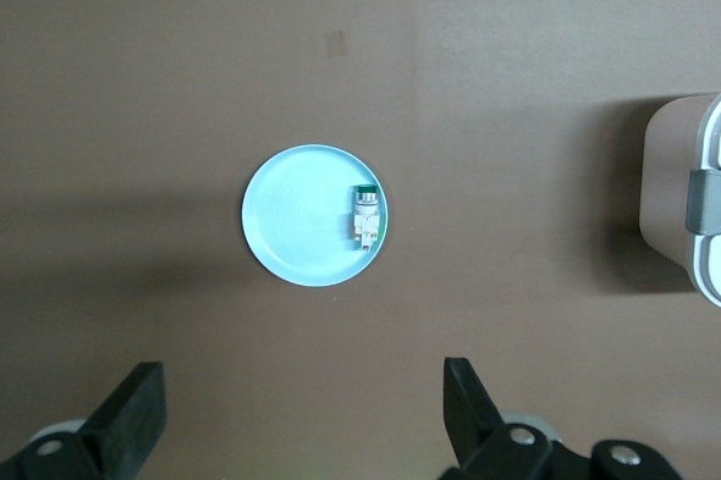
lateral delta fingertips to the small white-and-green component at (365, 219)
Give it in centimeters. -> right: 5 cm
distance from camera to the small white-and-green component at (365, 219), in centimeters? -> 58 cm
